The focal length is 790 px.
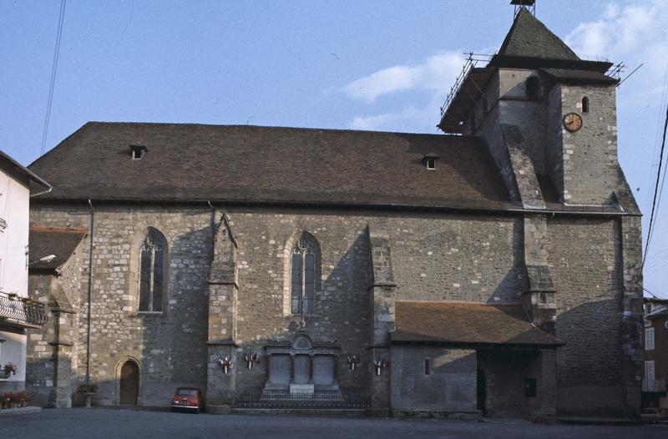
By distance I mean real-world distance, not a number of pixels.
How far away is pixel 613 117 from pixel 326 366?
16.8m

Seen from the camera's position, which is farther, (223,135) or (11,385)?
(223,135)

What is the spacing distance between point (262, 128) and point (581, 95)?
14481 millimetres

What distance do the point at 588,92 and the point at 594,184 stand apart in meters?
4.27

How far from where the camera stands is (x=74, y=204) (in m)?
31.7

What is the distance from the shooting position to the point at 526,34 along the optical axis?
38.3 m

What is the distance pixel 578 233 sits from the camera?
33.6 m

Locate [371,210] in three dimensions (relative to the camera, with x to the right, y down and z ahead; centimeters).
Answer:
(154, -36, 3266)

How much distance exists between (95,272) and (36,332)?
370 centimetres

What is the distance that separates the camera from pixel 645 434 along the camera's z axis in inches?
963

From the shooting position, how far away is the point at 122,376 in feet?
101

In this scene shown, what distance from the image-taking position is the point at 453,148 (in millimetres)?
36938

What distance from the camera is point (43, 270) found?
29.0 metres

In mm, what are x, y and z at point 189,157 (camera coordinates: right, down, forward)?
(-6289, -2701, 34250)

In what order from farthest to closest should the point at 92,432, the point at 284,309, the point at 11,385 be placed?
the point at 284,309, the point at 11,385, the point at 92,432

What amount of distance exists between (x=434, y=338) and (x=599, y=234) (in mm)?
9340

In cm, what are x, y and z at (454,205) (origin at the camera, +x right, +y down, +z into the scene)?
(500, -57, 3272)

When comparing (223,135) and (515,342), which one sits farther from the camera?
(223,135)

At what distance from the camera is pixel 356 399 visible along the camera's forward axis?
1214 inches

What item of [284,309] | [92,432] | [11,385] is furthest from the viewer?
[284,309]

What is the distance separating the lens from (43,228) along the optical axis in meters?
31.4

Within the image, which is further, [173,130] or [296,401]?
[173,130]

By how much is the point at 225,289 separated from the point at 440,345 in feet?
27.5
